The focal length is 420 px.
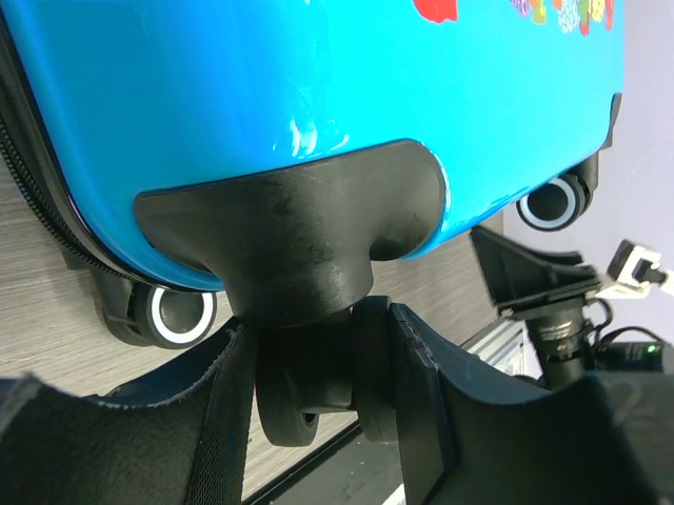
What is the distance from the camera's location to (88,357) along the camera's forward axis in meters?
0.26

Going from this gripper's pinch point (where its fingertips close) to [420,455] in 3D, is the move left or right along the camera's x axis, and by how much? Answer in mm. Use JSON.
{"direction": "right", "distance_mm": 22}

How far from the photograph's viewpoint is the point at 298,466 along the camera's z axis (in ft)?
1.32

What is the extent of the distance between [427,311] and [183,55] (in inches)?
20.22

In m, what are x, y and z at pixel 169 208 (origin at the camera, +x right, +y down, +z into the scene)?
(-0.040, -0.011, 0.098)

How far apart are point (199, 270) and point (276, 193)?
0.138ft

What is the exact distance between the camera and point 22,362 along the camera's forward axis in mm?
239

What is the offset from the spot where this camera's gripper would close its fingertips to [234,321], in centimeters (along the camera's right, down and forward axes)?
(-2.6, 0.1, -3.1)

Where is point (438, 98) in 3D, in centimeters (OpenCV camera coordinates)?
(2.9, -4.5, 11.8)

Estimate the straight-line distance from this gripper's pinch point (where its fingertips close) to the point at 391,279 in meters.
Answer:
0.35

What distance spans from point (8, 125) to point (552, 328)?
1.463 feet

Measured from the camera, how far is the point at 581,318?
416 mm

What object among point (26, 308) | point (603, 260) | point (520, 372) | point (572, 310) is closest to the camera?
point (26, 308)

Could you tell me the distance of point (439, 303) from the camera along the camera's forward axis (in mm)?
584

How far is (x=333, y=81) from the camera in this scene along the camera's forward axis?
0.297ft

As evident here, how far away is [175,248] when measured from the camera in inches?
4.24

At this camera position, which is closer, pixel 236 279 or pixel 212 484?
pixel 212 484

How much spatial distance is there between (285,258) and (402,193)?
37 mm

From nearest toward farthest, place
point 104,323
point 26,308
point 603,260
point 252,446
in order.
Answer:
point 26,308, point 104,323, point 252,446, point 603,260

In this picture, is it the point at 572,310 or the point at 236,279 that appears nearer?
the point at 236,279

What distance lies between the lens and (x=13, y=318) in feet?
0.77

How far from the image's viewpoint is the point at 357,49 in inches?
3.67

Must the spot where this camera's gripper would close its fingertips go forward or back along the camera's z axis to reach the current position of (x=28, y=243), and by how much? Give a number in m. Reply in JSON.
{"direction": "forward", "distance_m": 0.090}

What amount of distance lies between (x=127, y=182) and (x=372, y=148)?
0.06 metres

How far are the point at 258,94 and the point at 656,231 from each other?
0.76 metres

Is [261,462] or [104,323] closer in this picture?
[104,323]

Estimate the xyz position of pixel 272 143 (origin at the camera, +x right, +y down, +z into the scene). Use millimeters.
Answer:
(-14, -24, 89)
